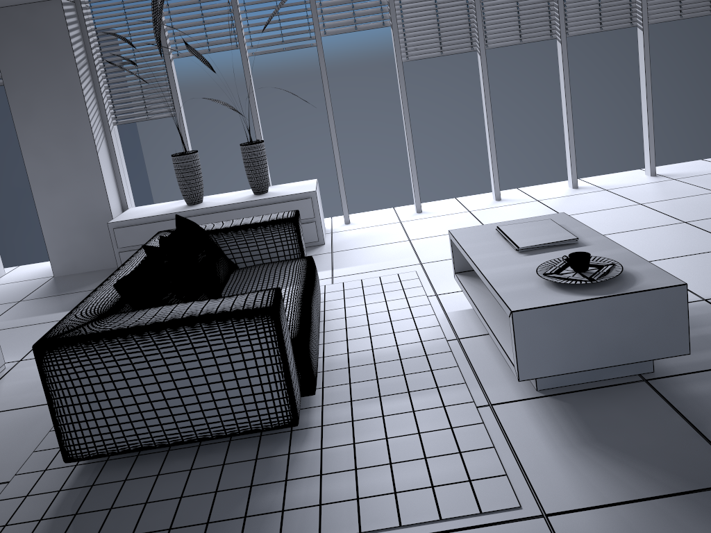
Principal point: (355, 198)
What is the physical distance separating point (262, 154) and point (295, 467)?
10.5ft

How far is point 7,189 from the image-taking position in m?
12.0

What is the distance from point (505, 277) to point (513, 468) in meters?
0.80

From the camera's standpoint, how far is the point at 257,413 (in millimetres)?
2250

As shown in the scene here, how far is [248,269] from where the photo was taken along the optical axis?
11.6ft

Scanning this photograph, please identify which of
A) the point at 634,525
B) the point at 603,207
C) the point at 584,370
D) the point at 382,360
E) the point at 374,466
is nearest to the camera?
the point at 634,525

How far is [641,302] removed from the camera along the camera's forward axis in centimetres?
223

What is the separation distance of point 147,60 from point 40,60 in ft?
2.71

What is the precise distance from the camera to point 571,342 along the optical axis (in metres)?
2.25

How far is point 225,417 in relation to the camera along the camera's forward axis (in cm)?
225

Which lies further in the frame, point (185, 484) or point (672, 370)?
point (672, 370)

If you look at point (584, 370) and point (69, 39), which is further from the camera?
point (69, 39)

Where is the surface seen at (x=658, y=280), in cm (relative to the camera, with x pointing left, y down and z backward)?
(-113, 31, -229)

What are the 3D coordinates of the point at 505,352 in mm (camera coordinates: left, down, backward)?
(-596, 610, -2427)

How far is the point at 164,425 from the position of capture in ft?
7.36

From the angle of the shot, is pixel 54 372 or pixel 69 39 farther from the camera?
pixel 69 39

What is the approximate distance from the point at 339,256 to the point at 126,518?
2.70 meters

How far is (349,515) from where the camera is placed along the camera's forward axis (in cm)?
187

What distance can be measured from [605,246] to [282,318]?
1.49 metres

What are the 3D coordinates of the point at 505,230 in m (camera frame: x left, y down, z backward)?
(-0.77, 0.17, -3.13)

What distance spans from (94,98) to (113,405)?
3.60m

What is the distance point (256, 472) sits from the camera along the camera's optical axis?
84.4 inches

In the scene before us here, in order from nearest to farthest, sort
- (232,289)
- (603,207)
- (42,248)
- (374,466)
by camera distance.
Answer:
(374,466) < (232,289) < (603,207) < (42,248)
